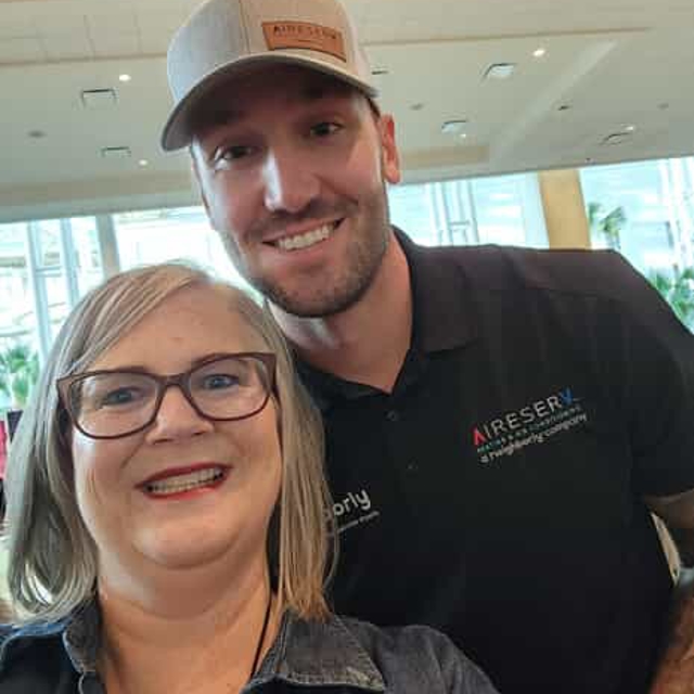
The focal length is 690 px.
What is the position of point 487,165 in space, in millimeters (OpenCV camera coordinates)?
(1858, -2403, 9078)

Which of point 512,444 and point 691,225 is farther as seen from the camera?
point 691,225

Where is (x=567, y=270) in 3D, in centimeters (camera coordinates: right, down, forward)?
(42, -14, 130)

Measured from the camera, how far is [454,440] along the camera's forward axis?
1.18 metres

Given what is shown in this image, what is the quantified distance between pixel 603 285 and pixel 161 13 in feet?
14.2

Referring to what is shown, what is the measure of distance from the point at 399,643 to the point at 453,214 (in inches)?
407

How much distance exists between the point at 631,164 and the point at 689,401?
36.0ft

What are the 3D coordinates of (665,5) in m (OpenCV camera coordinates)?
(2.52, -2.70, 5.43)

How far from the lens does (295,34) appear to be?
1.07 meters

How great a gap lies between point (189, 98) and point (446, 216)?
1009 centimetres

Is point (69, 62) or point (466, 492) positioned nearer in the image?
point (466, 492)

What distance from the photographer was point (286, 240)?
1130 millimetres

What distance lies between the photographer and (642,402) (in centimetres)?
123

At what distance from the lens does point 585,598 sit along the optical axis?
1.18 meters

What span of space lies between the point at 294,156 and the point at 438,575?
2.38 ft

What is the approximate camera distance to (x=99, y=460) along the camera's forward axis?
2.92ft

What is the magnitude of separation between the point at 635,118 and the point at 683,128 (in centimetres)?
124

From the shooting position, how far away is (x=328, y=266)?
1.12m

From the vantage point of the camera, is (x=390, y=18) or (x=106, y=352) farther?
(x=390, y=18)

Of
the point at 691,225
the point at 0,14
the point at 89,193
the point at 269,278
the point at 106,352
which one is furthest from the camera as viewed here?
the point at 691,225

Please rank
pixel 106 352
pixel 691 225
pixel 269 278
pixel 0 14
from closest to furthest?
pixel 106 352 → pixel 269 278 → pixel 0 14 → pixel 691 225

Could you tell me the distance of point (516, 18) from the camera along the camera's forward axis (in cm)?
532

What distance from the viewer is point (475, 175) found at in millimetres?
9609
